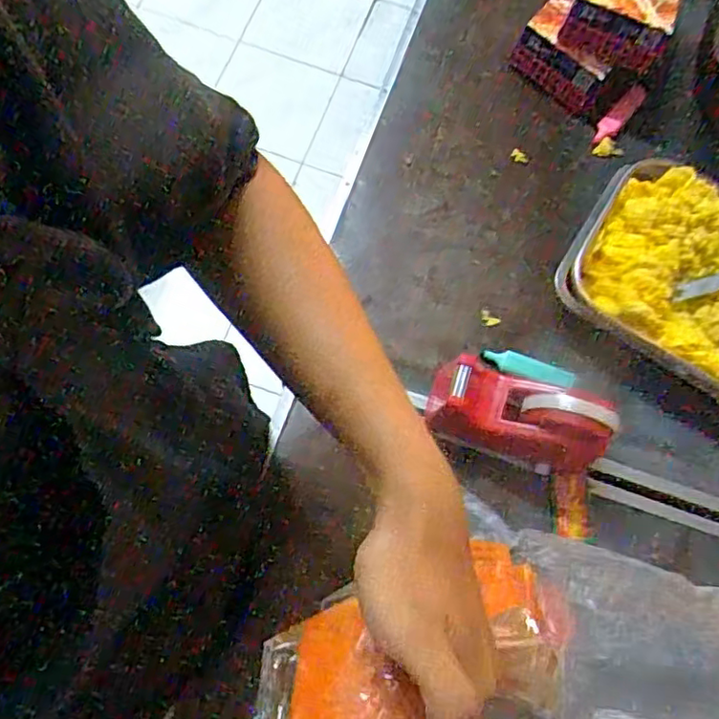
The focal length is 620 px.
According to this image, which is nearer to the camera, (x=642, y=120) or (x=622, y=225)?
(x=622, y=225)

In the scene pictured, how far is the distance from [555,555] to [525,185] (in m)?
0.422

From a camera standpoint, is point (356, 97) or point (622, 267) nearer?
point (622, 267)

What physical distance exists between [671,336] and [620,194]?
168 mm

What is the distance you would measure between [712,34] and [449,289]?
401 mm

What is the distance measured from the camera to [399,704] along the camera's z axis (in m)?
0.293

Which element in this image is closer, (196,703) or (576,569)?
(196,703)

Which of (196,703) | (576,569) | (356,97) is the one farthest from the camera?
(356,97)

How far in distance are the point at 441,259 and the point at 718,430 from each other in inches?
13.06

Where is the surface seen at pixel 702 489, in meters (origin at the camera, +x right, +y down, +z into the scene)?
(0.346, 0.131, 0.631)

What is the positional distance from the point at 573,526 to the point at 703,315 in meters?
0.265

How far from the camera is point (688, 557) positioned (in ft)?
2.024

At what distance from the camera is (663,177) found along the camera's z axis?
2.225ft

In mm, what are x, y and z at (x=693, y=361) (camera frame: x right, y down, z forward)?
(330, 2, 618)

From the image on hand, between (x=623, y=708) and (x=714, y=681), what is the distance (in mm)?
80

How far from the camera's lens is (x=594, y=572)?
1.835 ft

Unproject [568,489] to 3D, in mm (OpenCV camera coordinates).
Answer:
(206, 128, 617)

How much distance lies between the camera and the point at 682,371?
62.3cm

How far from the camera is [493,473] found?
625 millimetres

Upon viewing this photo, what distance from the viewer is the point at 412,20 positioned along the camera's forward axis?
0.791 metres

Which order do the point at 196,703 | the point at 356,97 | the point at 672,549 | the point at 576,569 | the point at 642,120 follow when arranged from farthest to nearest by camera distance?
1. the point at 356,97
2. the point at 642,120
3. the point at 672,549
4. the point at 576,569
5. the point at 196,703

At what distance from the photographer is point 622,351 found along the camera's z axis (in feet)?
2.088

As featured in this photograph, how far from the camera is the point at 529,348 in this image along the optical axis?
66.3 cm
